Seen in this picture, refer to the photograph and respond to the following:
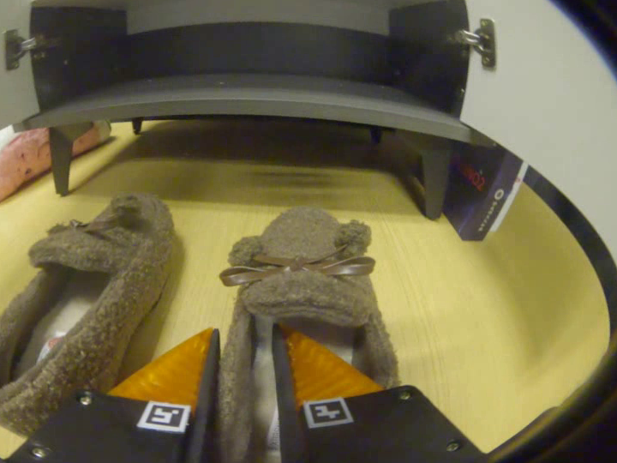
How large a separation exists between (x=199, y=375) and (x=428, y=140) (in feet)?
0.958

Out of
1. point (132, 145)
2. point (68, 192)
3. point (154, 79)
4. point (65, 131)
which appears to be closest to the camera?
point (65, 131)

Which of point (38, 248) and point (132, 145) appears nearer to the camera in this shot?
point (38, 248)

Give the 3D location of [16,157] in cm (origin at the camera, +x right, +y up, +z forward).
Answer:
(-39.3, 11.6, 20.0)

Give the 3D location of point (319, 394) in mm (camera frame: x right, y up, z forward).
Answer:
(8, -65, 82)

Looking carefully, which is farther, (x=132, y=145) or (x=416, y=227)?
(x=132, y=145)

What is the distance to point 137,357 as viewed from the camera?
5.32 inches

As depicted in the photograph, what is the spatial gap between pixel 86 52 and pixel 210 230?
36.3 centimetres

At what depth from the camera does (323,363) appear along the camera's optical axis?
4.15 inches

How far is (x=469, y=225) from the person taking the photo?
0.902ft

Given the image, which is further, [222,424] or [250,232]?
[250,232]

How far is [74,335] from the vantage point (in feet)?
0.257

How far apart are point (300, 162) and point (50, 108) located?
1.123ft

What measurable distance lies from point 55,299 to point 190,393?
0.126 metres

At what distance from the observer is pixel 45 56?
138 mm

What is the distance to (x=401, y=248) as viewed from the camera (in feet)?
0.854

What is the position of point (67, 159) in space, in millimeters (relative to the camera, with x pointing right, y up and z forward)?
(-287, 99, 226)

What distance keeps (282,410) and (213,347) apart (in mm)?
56

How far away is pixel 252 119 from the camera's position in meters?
0.495

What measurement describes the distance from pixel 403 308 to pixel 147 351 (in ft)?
0.624

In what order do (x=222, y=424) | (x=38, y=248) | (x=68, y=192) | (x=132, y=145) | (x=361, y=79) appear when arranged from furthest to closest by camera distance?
(x=361, y=79) > (x=132, y=145) > (x=68, y=192) > (x=38, y=248) > (x=222, y=424)

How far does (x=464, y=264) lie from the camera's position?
0.255 m

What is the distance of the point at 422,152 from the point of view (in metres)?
0.265
